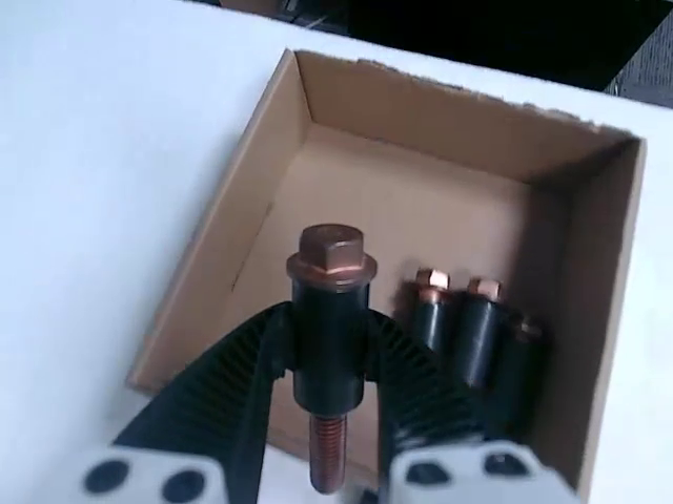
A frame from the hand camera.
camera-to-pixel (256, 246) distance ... 24 centimeters
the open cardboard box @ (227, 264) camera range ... 22 centimeters
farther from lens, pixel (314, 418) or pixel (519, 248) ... pixel (519, 248)
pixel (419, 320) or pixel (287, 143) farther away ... pixel (287, 143)
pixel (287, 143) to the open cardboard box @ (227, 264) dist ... 7 centimeters
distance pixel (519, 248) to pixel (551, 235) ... 2 centimeters
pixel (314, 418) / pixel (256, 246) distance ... 12 centimeters
